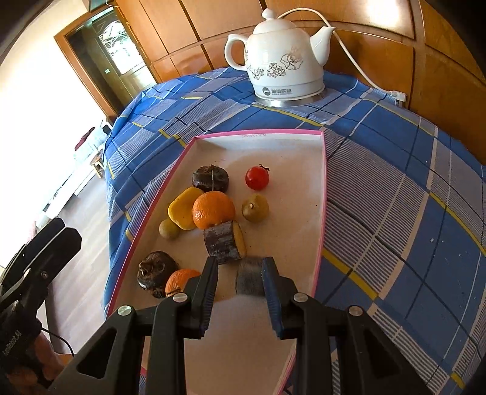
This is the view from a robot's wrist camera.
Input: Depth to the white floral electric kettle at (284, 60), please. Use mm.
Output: 219 mm.
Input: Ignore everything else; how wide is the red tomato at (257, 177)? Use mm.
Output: 25 mm.
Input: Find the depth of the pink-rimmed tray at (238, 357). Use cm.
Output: 12.2 cm.
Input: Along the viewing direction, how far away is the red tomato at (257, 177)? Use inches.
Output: 7.5 in.
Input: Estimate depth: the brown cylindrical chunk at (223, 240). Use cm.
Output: 14.5 cm.
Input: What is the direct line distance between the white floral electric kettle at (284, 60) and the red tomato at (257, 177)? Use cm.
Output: 21.5 cm.
